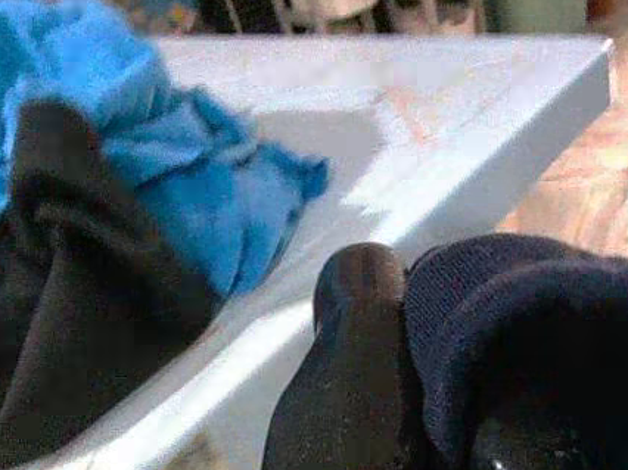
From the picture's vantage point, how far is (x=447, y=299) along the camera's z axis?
71 millimetres

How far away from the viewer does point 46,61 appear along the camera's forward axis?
28.7 cm

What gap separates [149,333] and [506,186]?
7.60 inches

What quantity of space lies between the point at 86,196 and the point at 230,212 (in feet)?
0.192

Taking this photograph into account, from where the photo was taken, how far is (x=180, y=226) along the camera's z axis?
249 millimetres

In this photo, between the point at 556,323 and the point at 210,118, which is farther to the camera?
the point at 210,118

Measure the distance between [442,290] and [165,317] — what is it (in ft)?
0.573

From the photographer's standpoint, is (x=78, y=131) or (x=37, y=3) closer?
(x=78, y=131)

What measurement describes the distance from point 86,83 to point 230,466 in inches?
6.80

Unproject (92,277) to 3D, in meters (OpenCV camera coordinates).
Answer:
(-0.077, 0.015, 0.218)

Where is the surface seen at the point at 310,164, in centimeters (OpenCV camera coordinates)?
(-0.1, -3.7, 31.7)

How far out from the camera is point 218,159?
0.270 metres

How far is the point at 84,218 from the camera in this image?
0.220 metres

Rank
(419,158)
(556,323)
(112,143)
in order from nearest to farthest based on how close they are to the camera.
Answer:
(556,323) → (112,143) → (419,158)

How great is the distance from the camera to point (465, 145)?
0.317 metres

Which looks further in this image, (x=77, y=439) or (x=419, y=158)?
(x=419, y=158)

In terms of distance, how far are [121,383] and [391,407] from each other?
0.180 m

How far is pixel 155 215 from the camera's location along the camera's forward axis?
0.811ft

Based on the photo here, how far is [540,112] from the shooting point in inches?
12.86

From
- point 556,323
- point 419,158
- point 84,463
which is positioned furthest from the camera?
point 419,158

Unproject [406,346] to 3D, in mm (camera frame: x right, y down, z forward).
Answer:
(11, 13, 67)

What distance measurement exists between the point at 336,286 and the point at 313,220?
0.214m

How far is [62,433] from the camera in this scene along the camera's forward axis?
20.7 centimetres
